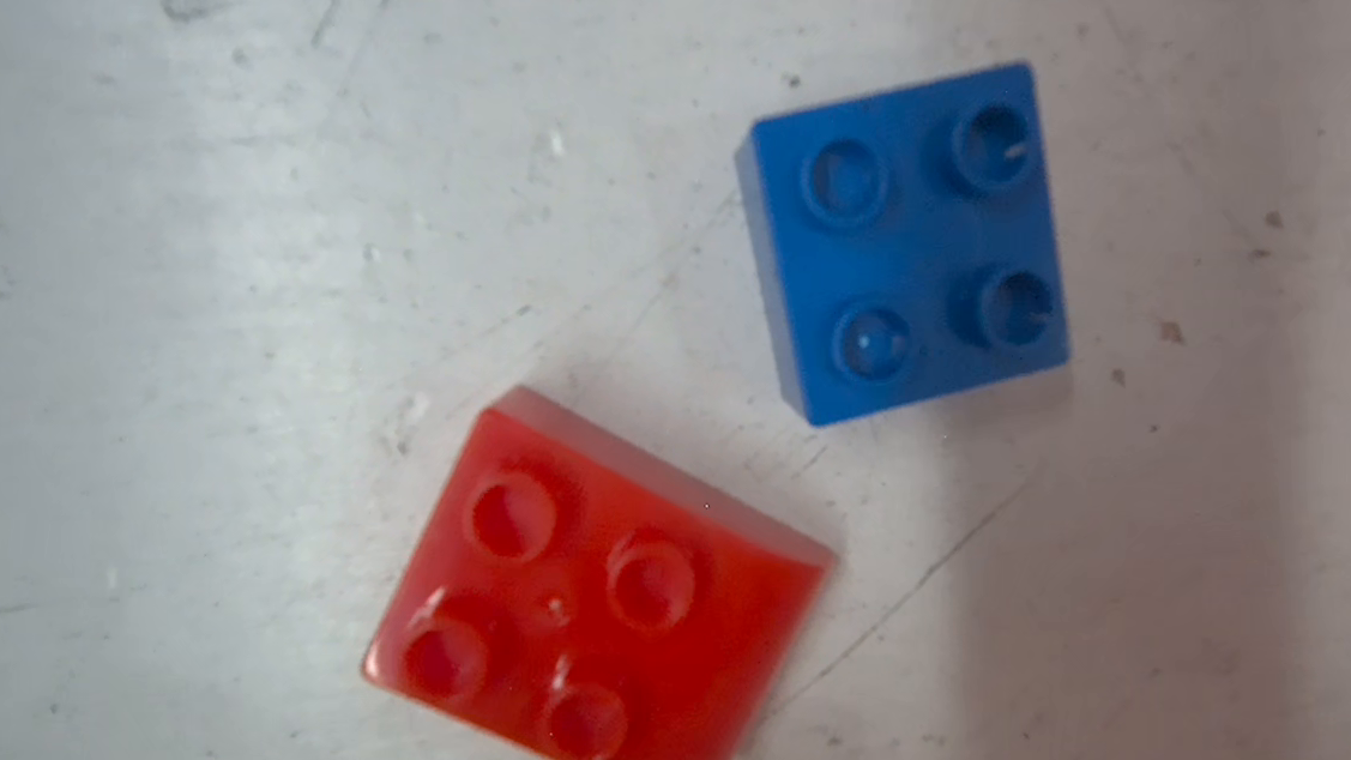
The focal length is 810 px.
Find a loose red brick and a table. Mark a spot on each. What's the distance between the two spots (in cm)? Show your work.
Loose red brick: pixel (590, 599), depth: about 9.3 cm
Table: pixel (41, 212), depth: about 9.5 cm
Gap across the image: about 7.8 cm
Depth gap = 9.5 - 9.3 = 0.2 cm
Distance = sqrt(gap across the image^2 + depth gap^2) = sqrt(7.8^2 + 0.2^2) = 7.8 cm
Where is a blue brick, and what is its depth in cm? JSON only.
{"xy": [909, 237], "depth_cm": 9.2}
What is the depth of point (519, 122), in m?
0.101
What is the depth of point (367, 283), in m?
0.101
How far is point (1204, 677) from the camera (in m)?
0.129
